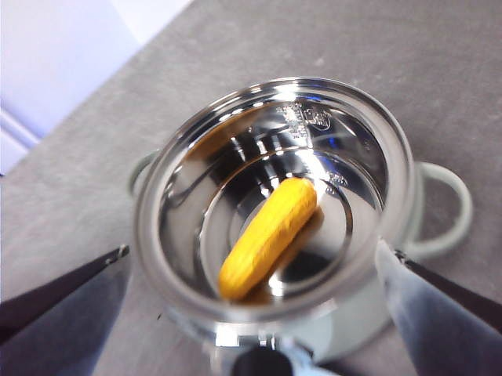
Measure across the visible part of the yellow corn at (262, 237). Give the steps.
True size ≈ 4.3 cm
Edge pixels: (247, 226), (283, 252)
Apparent size = √((283 − 247)² + (252 − 226)²) = 44 px
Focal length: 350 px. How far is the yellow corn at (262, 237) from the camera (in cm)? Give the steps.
Distance = focal length × true size ÷ apparent size = 350 × 4.3 ÷ 44 = 34.2 cm
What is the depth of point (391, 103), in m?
0.47
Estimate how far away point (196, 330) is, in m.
0.27
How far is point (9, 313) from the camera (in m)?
0.08
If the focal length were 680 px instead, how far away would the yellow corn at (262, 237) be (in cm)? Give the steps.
Distance = focal length × true size ÷ apparent size = 680 × 4.3 ÷ 44 = 66.5 cm
